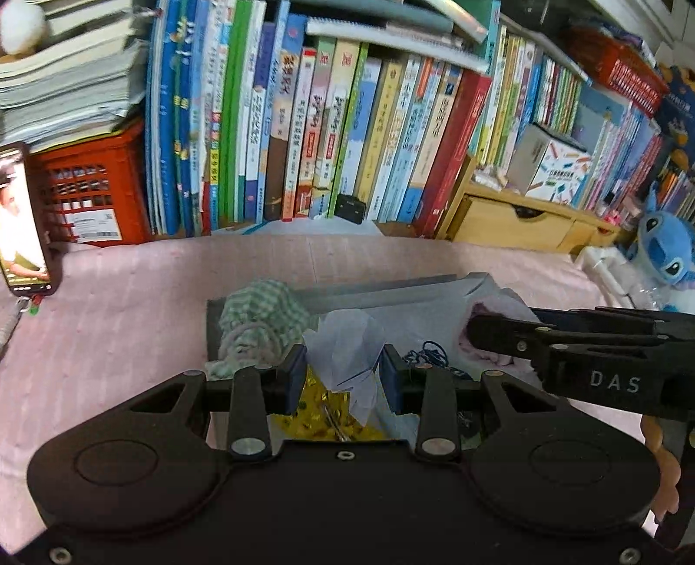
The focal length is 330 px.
line length the surface at x=138, y=201 to the open grey box at x=369, y=294 ... 0.252 m.
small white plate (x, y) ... Not visible.
camera depth of the surface at x=537, y=429 ... 0.058 m.
crumpled white sheet in frame ... Yes.
closest between the green checked cloth and the surface at x=257, y=406 ... The surface at x=257, y=406.
direct distance the surface at x=336, y=364–the surface at x=461, y=230 ... 0.324 m.
